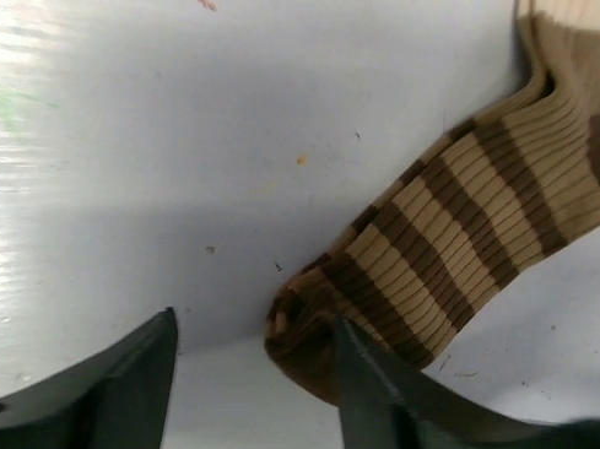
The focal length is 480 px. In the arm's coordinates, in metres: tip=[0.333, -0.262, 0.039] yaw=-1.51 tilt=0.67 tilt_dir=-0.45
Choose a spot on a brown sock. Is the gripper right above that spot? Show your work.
Brown sock: pixel (555, 161)
Spot straight below the gripper: (232, 297)
Gap right in the picture ≈ 0.125 m
Gap up in the picture ≈ 0.047 m
Picture right, in the arm's axes = (cos(yaw), sin(yaw)) = (cos(-1.51), sin(-1.51)) = (0.061, -0.998)
Picture up, in the arm's axes = (-sin(yaw), cos(yaw)) = (0.998, 0.061)
Move = gap right × picture right + gap up × picture up = 0.125 × (0.061, -0.998) + 0.047 × (0.998, 0.061) = (0.055, -0.122) m
Goal = tip + move = (0.333, -0.262) + (0.055, -0.122) = (0.388, -0.384) m
Distance to move = √(0.055² + (-0.122)²) = 0.134 m
Lined up (within 0.02 m)? 0.134 ≥ 0.02, so no
